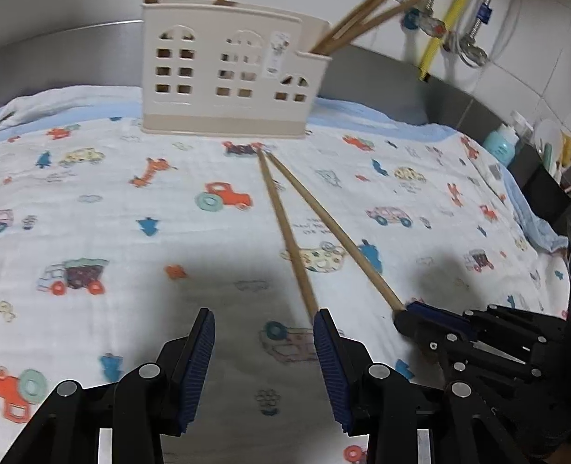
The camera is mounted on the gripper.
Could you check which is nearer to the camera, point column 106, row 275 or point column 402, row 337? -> point column 106, row 275
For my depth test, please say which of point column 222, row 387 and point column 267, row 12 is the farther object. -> point column 267, row 12
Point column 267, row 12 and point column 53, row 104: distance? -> 283 mm
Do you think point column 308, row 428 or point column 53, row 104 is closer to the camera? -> point column 308, row 428
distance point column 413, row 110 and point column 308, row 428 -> 562 mm
